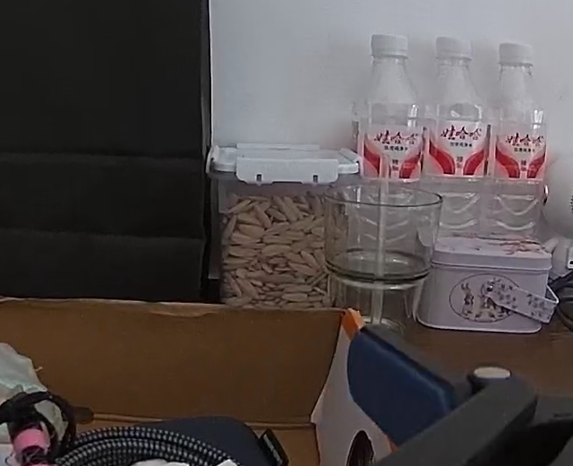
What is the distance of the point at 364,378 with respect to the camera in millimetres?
124

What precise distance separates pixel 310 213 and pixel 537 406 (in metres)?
0.432

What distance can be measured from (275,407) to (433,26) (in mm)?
406

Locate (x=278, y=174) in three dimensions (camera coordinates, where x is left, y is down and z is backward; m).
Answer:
(0.006, -0.044, -0.509)

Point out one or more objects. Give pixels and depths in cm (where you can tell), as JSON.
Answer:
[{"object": "glass", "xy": [380, 243]}, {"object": "seed jar", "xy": [272, 234], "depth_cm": 52.5}, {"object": "tin", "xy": [487, 288], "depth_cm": 51.4}]

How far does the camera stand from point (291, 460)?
1.085 feet

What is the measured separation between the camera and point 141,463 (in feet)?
0.749

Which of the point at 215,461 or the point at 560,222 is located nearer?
the point at 215,461

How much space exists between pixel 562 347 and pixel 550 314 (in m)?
0.034

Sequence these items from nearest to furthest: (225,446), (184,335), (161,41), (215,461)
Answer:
(215,461) < (225,446) < (184,335) < (161,41)

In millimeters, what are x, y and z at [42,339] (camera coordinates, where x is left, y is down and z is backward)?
(130, 59, -340)

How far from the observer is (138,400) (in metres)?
0.352

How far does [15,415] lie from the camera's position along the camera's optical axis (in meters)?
0.210

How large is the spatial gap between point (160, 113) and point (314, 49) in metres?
0.184

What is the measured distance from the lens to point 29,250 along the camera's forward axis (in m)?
0.511

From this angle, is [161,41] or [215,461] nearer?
[215,461]

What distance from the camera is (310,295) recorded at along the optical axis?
21.32 inches

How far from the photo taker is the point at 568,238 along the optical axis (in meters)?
0.602
